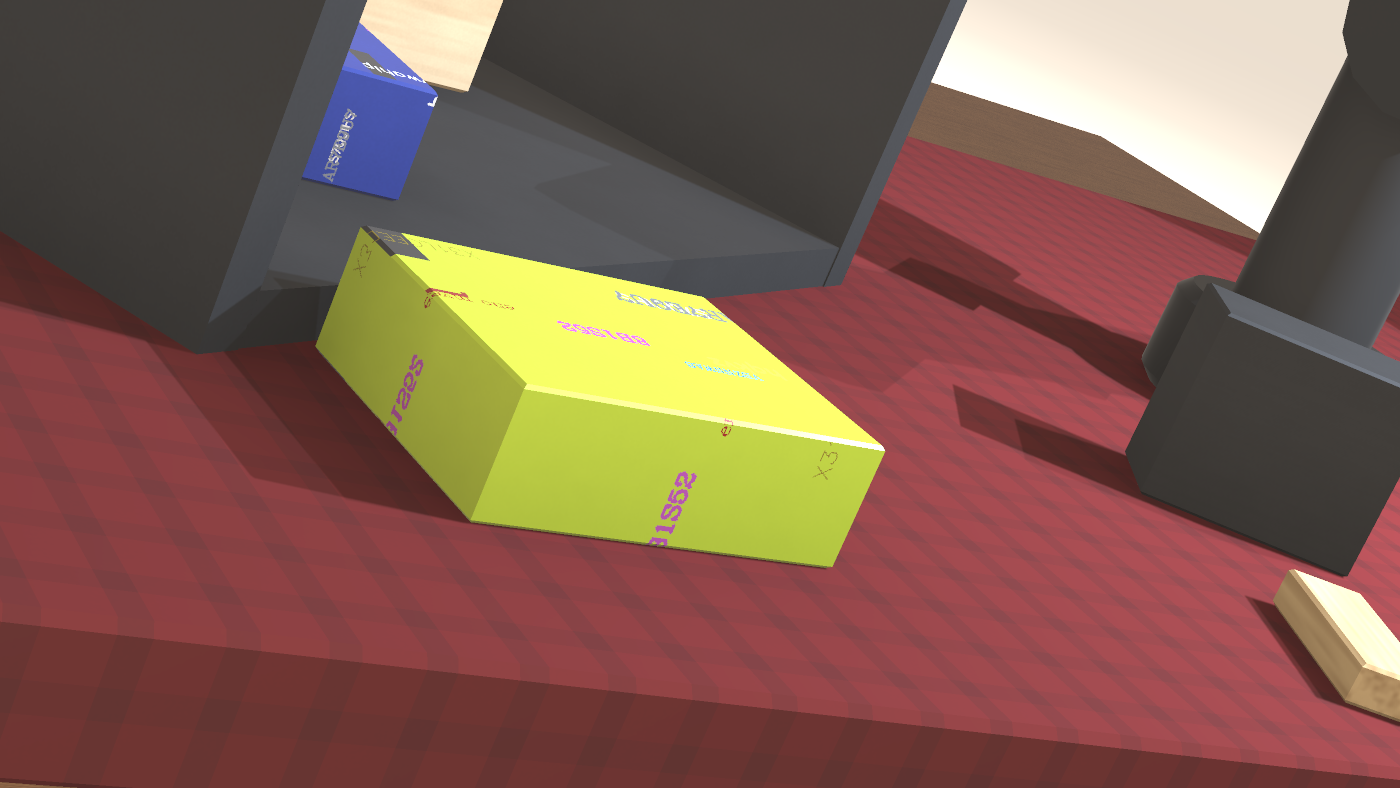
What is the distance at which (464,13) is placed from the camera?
70.9 centimetres

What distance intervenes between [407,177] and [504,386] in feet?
0.572

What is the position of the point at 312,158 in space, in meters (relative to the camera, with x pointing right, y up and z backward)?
(-0.090, 0.055, -0.565)

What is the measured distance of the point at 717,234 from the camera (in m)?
0.685

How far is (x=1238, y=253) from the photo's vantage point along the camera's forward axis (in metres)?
1.133

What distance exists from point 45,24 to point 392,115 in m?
0.105

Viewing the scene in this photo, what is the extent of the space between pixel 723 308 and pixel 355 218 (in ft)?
0.459

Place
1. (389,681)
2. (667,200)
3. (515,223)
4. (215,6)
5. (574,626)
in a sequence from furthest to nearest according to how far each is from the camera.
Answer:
(667,200) > (515,223) > (215,6) > (574,626) > (389,681)

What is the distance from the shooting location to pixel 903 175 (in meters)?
0.969

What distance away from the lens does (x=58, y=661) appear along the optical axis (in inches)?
14.02

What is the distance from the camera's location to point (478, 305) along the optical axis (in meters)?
0.473

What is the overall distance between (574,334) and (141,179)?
3.53 inches

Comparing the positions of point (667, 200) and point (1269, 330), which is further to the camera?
point (667, 200)

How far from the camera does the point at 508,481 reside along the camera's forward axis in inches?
17.64

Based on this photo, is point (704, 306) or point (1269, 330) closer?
point (704, 306)

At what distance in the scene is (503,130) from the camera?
0.698m

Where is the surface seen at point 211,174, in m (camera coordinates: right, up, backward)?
(-0.094, 0.042, -0.467)
